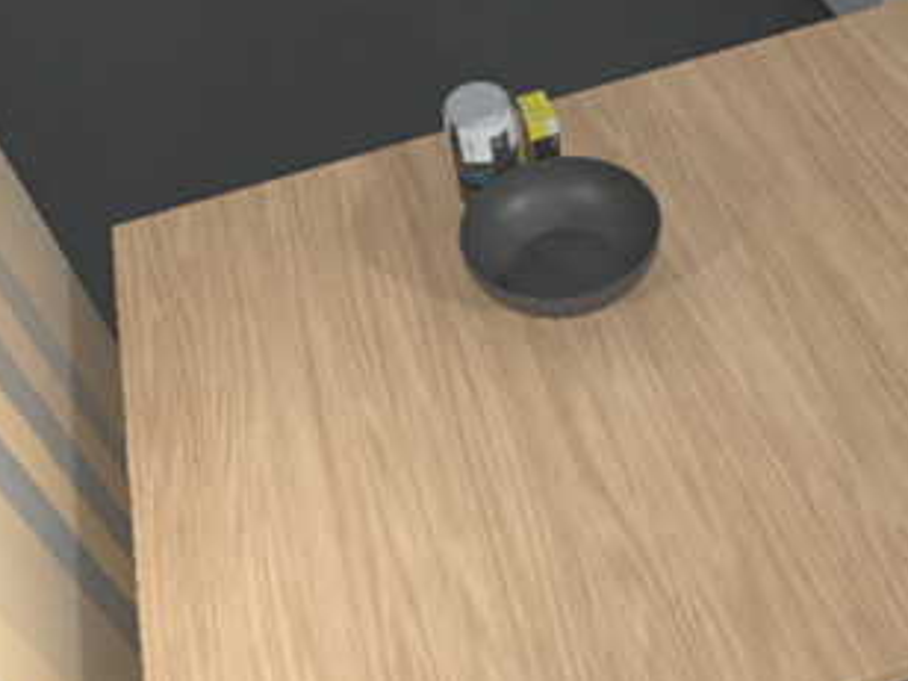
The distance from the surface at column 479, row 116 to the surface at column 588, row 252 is 16.8 cm.
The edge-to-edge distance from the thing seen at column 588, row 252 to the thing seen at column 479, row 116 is 1.6 cm.
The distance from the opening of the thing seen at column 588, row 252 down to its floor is 6.1 cm.
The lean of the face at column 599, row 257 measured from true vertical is 89 degrees.
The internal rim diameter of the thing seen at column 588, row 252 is 18.7 cm.
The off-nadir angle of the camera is 41 degrees.
